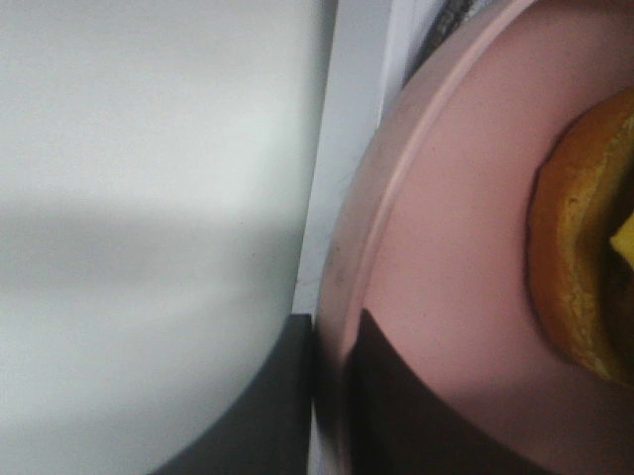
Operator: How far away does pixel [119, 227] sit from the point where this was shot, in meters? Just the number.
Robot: 0.152
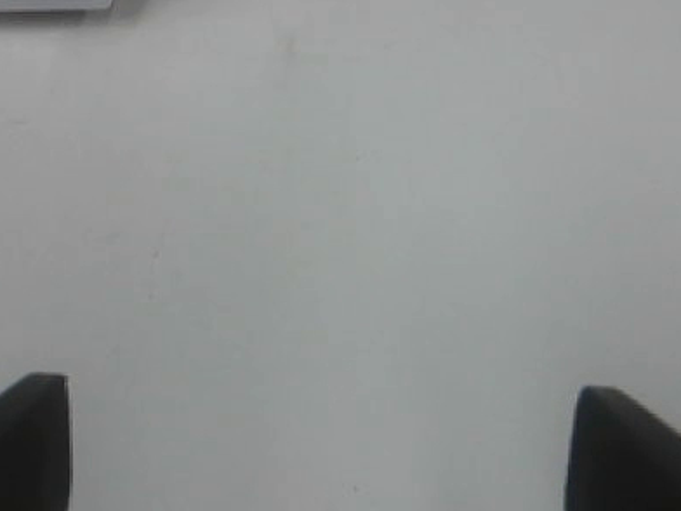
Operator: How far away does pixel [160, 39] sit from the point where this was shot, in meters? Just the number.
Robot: 0.495
